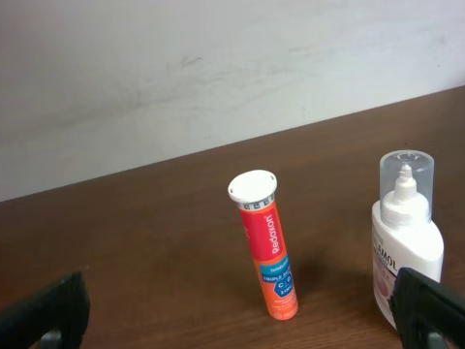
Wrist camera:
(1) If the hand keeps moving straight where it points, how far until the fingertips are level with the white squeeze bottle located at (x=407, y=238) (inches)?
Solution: Depth-wise, along the approach, the white squeeze bottle located at (x=407, y=238) lies in front of the fingers by 3.6 inches.
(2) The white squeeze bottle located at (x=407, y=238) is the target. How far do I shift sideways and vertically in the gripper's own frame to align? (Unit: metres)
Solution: The sideways and vertical offset from the gripper's axis to the white squeeze bottle located at (x=407, y=238) is 0.105 metres right and 0.052 metres down.
